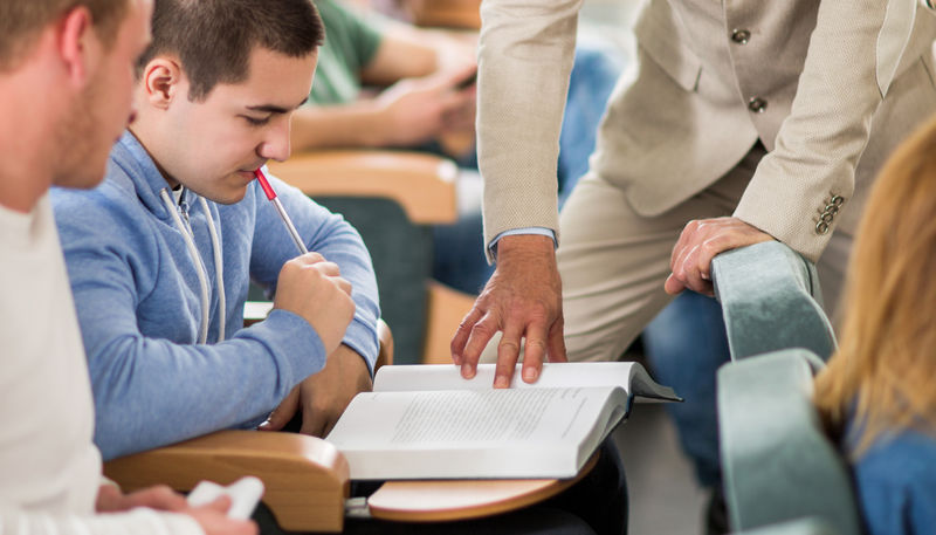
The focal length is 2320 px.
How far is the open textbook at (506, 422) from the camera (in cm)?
231.2
